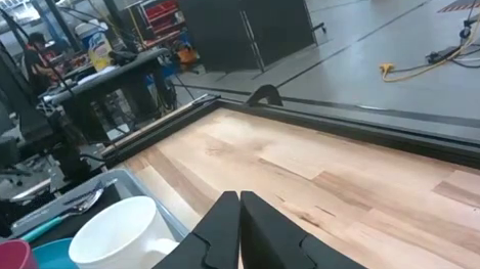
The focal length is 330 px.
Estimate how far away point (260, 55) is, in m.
3.682
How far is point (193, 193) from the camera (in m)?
0.495
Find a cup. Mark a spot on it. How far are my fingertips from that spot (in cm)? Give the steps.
Where the fingertips would meet: pixel (237, 202), depth ≈ 10.9 cm
Cup: pixel (124, 240), depth ≈ 27.4 cm
Ahead = object depth - fingertip depth = 27.4 - 10.9 = 16.5 cm
Right of the fingertips ≈ -7.8 cm
Down from the fingertips ≈ 6.1 cm
Distance = √(ahead² + right² + down²) = √(16.5² + (-7.8)² + 6.1²) = 19.2 cm
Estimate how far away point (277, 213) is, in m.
0.086
